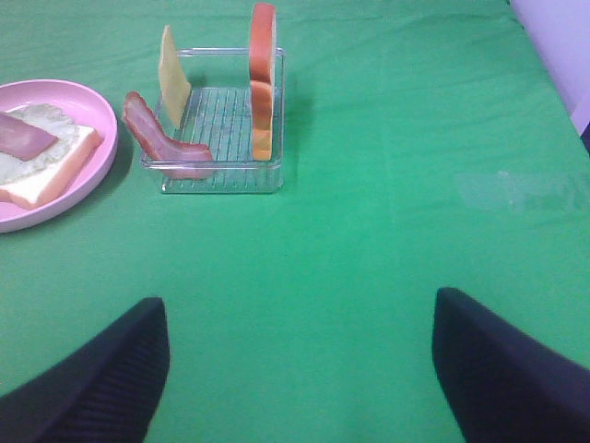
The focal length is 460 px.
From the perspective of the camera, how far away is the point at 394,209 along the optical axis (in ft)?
1.48

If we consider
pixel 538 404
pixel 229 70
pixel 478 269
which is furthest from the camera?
pixel 229 70

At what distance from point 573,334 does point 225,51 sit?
486 millimetres

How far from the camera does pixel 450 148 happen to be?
1.655 feet

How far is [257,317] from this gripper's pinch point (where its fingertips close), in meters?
0.27

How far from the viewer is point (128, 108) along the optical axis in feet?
1.35

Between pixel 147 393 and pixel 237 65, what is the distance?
1.793ft

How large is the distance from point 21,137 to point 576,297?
54.0cm

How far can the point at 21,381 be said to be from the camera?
347 millimetres

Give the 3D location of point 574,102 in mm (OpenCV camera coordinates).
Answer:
(350, -127, 583)

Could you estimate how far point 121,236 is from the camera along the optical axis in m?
0.43

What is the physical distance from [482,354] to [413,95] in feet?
1.66

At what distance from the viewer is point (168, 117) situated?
0.50 meters

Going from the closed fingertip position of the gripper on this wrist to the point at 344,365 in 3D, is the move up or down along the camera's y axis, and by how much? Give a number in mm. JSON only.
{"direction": "down", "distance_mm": 92}

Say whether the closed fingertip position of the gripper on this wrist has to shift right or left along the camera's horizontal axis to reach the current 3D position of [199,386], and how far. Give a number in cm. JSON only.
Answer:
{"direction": "left", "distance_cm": 7.1}

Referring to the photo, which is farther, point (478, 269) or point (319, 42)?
point (319, 42)

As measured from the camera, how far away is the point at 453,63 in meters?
0.60

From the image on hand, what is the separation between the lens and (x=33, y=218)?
1.379ft

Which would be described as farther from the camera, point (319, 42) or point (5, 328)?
point (319, 42)

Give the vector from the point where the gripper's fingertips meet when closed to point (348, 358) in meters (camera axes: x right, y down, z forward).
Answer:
(0.041, 0.087, 0.237)

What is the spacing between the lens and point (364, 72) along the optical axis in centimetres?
59.2

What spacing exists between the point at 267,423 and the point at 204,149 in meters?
0.28

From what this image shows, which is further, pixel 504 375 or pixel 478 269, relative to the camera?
pixel 478 269

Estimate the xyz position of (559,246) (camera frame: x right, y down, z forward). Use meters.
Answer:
(0.239, 0.038, 0.422)

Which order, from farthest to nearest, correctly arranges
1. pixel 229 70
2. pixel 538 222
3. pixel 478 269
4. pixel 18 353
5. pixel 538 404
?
pixel 229 70 > pixel 538 222 > pixel 478 269 > pixel 18 353 > pixel 538 404

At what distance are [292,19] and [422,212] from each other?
1.244ft

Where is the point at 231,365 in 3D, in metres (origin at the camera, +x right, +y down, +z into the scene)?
(-0.048, 0.123, 0.354)
